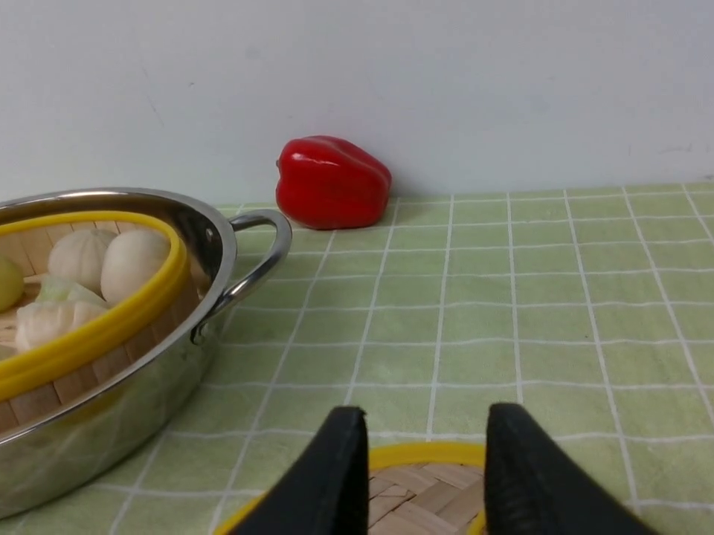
(1) Is it more than 0.44 m from the camera to the point at (709, 426)? True or false?
Solution: false
(2) Is it more than 0.33 m from the camera to the point at (606, 225)? True or false?
Solution: true
(3) Is it more than 0.5 m from the camera to the point at (480, 428)? True or false?
Solution: false
(4) Is it more than 0.74 m from the camera to the point at (445, 414)? True or false?
Solution: false
(5) Is it more than 1.1 m from the camera to the point at (175, 229)? True or false?
Solution: false
(6) Is it more than 0.4 m from the camera to the point at (110, 61)? True or false?
Solution: true
(7) Can you tell if the point at (267, 289) is more than 0.2 m away from the camera? True or false?
Solution: true
(8) In the actual world, the point at (445, 414) is how far from the point at (709, 426)?
Solution: 0.123 m
